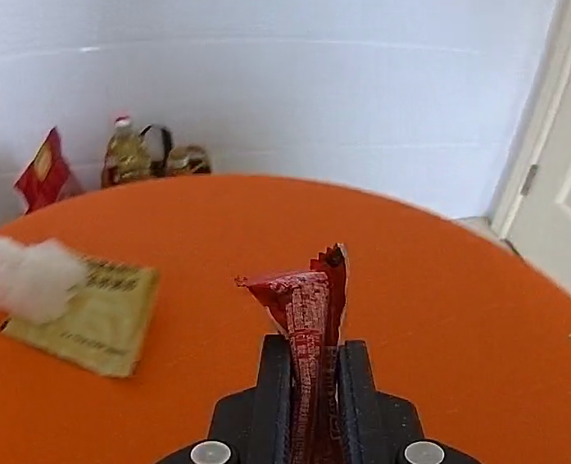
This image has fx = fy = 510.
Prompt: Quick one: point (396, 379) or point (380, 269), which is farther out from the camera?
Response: point (380, 269)

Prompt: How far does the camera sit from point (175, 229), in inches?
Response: 14

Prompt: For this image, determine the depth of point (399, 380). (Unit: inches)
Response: 11

